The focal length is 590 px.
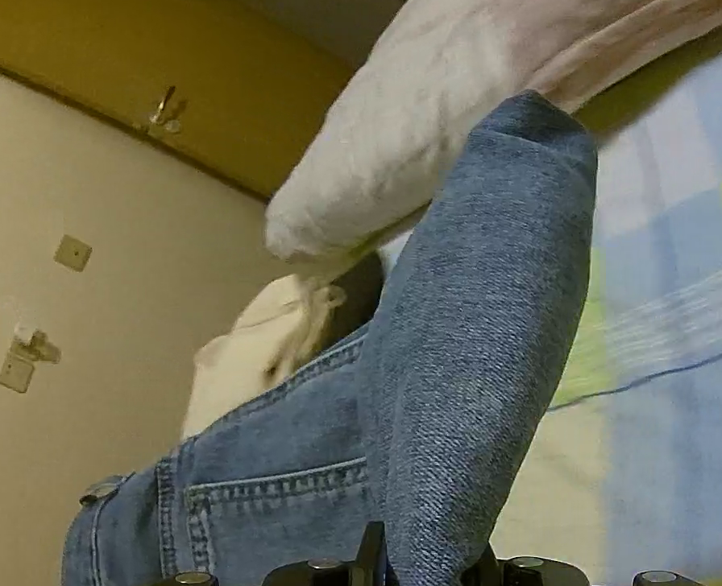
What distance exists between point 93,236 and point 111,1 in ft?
3.33

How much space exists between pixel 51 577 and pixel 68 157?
1236 mm

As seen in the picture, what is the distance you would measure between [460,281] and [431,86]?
2.494 feet

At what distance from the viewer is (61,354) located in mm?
1511

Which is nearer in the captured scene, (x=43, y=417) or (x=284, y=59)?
(x=43, y=417)

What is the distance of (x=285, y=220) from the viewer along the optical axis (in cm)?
102.8

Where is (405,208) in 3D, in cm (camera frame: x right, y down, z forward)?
(6.4, -12.5, 89.3)

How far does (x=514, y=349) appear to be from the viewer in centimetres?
11.4

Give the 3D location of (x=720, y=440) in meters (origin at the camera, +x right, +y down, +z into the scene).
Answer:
(0.243, 0.093, 0.351)

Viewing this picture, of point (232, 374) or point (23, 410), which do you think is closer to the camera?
point (232, 374)

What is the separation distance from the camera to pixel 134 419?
1.55 meters

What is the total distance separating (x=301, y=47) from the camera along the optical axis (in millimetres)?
2335

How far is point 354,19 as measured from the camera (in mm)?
3165

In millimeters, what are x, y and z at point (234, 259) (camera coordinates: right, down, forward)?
(-402, -113, 1924)

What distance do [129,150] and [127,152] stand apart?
1.3 centimetres

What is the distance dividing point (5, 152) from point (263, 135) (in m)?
0.87

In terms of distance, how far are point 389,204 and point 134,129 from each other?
137.3 centimetres

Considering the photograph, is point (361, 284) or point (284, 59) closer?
point (361, 284)

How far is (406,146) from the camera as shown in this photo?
83.0 cm

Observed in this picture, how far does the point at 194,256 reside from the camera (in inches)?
72.87

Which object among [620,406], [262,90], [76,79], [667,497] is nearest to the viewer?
[667,497]

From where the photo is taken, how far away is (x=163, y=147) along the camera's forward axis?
1952 millimetres

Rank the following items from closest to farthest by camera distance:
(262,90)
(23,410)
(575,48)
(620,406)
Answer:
1. (620,406)
2. (575,48)
3. (23,410)
4. (262,90)
